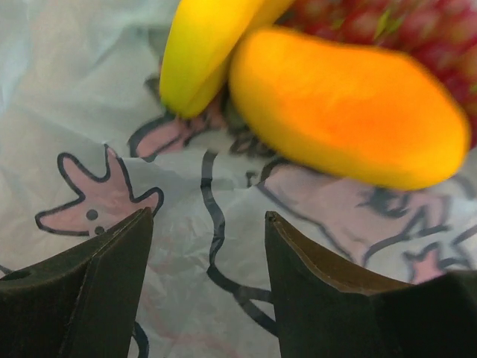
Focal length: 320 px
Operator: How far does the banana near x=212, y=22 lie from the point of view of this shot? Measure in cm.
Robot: About 14.1 centimeters
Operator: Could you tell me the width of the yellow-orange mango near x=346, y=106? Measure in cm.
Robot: About 6.1 centimeters
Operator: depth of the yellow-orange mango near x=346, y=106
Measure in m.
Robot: About 0.142 meters
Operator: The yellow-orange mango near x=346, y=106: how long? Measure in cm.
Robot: About 11.4 centimeters
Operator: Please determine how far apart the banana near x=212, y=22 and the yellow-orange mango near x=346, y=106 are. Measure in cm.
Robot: About 6.9 centimeters
